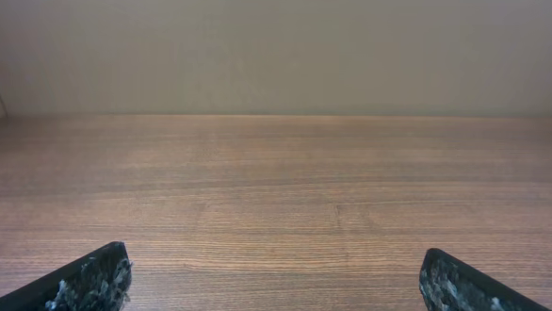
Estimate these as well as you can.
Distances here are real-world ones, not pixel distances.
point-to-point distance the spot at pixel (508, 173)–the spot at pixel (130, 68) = 67 centimeters
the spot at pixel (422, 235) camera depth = 34 centimeters
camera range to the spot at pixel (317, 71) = 60 centimeters
